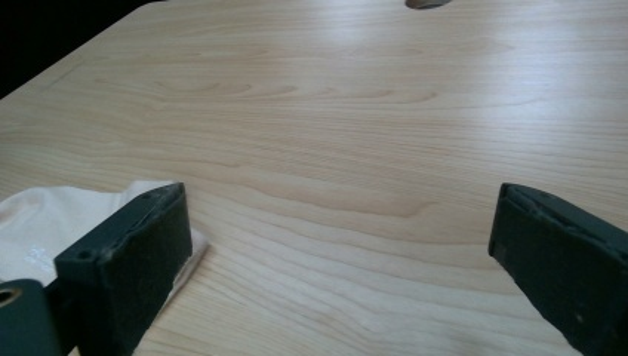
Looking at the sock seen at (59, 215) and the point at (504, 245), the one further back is the sock seen at (59, 215).
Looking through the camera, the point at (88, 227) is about 23.2 cm away.
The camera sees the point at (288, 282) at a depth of 16.5 cm.
